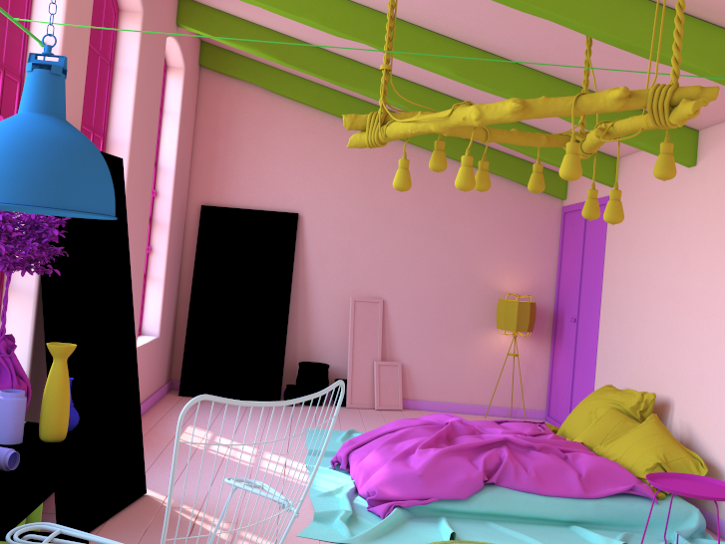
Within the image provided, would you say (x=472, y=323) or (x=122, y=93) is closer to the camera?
(x=122, y=93)

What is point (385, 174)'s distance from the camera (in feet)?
34.6

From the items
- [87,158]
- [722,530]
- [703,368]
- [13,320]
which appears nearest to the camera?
[87,158]

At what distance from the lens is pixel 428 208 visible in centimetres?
1058

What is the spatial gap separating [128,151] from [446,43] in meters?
2.68

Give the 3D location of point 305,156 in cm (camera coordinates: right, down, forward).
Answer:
(-68, -138, 1050)

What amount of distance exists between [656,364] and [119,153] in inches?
188

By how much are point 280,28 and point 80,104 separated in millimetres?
3373

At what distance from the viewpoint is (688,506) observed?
6137 millimetres

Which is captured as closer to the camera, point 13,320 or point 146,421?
point 13,320

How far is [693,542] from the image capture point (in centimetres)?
593

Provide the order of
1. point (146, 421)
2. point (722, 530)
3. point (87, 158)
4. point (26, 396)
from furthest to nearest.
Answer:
point (146, 421) > point (722, 530) > point (26, 396) > point (87, 158)

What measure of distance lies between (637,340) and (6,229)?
5.95 m

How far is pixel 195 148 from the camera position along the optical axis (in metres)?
10.4

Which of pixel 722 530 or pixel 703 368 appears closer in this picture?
pixel 722 530

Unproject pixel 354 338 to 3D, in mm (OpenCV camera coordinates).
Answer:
(-94, 770, 10346)

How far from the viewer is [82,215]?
10.1 feet

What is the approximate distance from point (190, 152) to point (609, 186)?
477 cm

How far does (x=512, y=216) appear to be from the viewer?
1065 centimetres

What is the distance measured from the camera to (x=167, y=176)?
9.37 meters

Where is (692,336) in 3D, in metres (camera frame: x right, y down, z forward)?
(2.53, 0.49, 6.83)

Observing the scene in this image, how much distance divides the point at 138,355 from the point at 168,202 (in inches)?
74.3

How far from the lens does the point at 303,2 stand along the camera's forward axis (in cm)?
681
